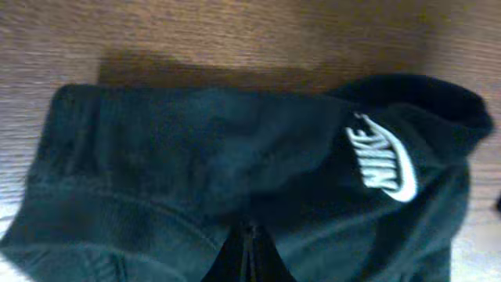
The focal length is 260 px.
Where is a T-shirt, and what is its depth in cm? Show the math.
Position in the image: (207, 184)
Edges: (27, 178), (468, 178)
Span in the image = 468 − 27 = 441 px
Physical span ≈ 20.2 cm
Distance = focal length × physical span / span in the image = 260 × 20.2 / 441 = 11.9 cm
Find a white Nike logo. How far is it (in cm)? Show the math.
Position in the image: (381, 153)
Edges: (369, 117), (397, 200)
Span in the image = √((397 − 369)² + (200 − 117)²) = 88 px
Physical span ≈ 4.0 cm
Distance = focal length × physical span / span in the image = 260 × 4.0 / 88 = 11.8 cm
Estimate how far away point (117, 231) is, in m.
0.103
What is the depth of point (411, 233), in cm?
12.3
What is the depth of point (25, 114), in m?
0.098
